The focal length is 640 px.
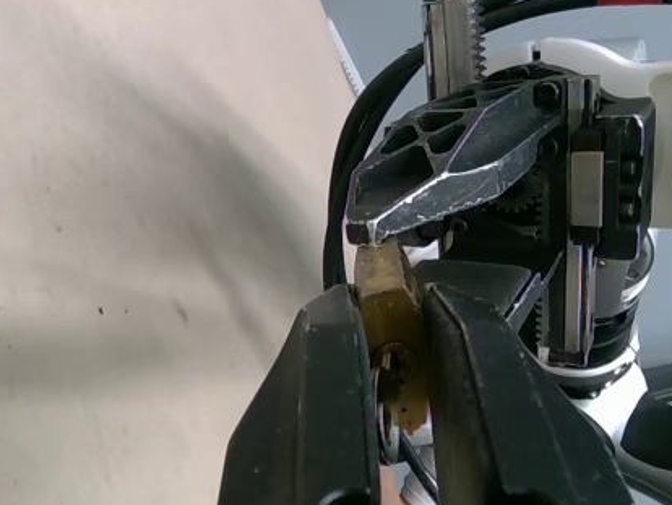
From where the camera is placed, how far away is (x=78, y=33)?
0.201 m

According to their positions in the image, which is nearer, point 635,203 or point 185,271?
point 635,203

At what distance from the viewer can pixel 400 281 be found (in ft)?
0.319

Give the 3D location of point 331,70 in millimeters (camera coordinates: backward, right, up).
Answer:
(-569, -4, 161)

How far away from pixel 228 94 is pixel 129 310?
157 millimetres

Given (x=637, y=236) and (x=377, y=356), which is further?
(x=637, y=236)

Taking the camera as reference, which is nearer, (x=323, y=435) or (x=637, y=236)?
(x=323, y=435)

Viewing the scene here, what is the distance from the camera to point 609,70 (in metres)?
0.164

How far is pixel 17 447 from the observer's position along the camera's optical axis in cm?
13.0

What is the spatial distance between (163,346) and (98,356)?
0.030 m

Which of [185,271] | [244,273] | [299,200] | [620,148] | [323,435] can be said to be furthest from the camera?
[299,200]

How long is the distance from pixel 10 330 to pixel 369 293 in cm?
8.8

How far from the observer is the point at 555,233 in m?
0.158

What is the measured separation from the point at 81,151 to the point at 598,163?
0.453 ft

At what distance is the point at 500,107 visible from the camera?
0.414 feet

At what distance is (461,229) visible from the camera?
169 mm

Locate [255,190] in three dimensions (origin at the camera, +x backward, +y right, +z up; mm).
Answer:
(-303, -38, 29)

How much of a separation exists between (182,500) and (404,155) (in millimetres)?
122

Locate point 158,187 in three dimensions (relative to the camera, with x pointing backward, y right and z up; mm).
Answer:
(-218, -60, 22)

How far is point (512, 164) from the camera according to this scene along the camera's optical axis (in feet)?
0.410

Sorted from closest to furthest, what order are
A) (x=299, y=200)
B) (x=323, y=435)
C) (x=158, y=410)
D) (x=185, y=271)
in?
(x=323, y=435), (x=158, y=410), (x=185, y=271), (x=299, y=200)

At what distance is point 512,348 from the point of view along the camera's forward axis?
0.078 metres

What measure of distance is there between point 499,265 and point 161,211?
0.382ft
